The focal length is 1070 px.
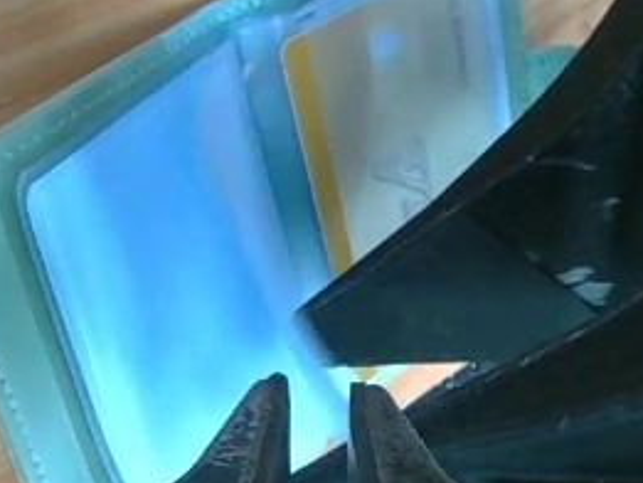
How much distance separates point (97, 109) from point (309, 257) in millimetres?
58

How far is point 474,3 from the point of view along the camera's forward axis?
24.0 centimetres

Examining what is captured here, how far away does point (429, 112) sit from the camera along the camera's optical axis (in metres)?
0.239

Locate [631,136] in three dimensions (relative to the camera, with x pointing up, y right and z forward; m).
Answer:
(0.018, 0.052, 0.181)

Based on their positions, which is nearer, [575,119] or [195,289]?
[575,119]

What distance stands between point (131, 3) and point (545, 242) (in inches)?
3.45

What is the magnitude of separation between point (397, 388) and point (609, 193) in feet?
0.340

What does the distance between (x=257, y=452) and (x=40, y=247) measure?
0.096 meters

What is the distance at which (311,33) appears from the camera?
0.694 feet

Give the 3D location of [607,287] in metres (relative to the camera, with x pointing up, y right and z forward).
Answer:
(-0.009, 0.054, 0.201)

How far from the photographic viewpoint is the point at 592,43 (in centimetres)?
18.4

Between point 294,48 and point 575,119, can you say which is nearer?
point 575,119

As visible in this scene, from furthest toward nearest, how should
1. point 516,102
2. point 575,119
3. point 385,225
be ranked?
1. point 516,102
2. point 385,225
3. point 575,119

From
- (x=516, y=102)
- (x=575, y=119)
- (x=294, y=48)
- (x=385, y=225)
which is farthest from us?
(x=516, y=102)

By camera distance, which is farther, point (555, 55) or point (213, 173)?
point (555, 55)

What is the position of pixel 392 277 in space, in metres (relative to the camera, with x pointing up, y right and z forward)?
(-0.007, 0.013, 0.202)

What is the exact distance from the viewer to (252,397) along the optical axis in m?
0.136

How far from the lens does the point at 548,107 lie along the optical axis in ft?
0.615

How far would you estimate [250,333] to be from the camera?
22.6 centimetres

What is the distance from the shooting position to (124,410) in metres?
0.212

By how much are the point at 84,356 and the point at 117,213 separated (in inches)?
1.10

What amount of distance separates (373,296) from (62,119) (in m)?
0.066

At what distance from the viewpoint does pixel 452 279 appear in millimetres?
202
